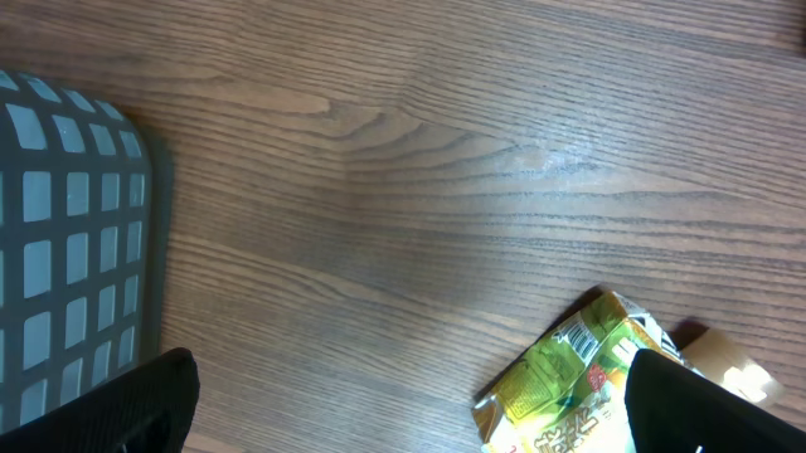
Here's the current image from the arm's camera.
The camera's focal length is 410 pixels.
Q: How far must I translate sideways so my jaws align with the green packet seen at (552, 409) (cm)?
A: 9.4 centimetres right
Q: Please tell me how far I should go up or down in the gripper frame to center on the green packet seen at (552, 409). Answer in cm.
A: 14.4 centimetres down
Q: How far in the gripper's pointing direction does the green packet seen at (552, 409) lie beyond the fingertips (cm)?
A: 10.9 centimetres
